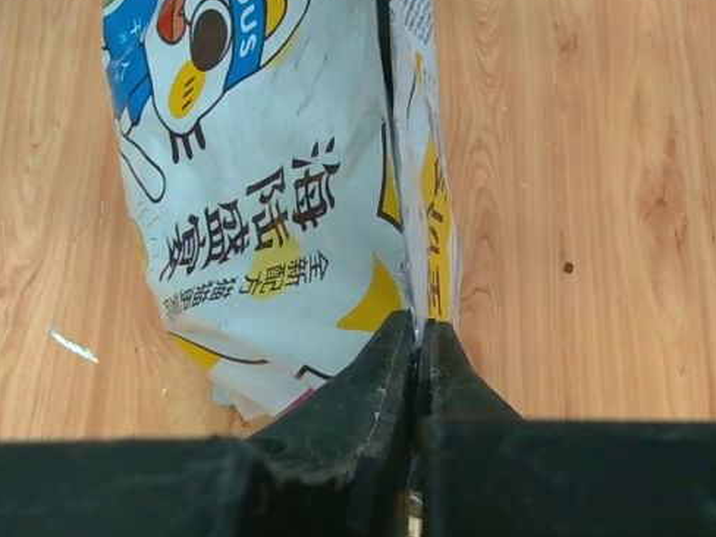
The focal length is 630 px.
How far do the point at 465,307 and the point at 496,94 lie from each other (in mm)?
176

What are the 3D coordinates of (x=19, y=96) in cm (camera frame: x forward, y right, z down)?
(39.5, -19.6, -10.1)

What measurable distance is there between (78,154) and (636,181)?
42.2 cm

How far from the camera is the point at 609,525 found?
0.099 ft

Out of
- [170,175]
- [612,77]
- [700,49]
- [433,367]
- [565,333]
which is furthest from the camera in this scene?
[700,49]

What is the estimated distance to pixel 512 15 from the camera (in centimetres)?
51.2

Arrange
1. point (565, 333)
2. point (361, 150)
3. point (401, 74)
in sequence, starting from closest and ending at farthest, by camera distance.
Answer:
point (401, 74) → point (361, 150) → point (565, 333)

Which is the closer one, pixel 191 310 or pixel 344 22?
pixel 344 22

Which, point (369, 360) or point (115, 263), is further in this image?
point (115, 263)

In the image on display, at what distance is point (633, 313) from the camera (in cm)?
48.9

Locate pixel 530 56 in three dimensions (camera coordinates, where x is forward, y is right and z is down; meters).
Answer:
(0.510, 0.145, -0.178)

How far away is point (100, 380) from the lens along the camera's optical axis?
37.7cm

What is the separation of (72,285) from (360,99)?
270 millimetres

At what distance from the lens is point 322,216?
184mm

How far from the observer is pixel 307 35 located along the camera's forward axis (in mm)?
193

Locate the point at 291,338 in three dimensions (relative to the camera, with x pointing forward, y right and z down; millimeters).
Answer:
(192, -19, 21)

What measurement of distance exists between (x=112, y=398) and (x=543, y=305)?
29.6 centimetres

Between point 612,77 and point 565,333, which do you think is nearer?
point 565,333

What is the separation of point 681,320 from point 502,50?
272 mm

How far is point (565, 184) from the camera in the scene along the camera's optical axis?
1.621 feet

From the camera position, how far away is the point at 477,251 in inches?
18.10

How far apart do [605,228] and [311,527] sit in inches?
19.53

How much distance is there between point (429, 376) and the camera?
0.344ft
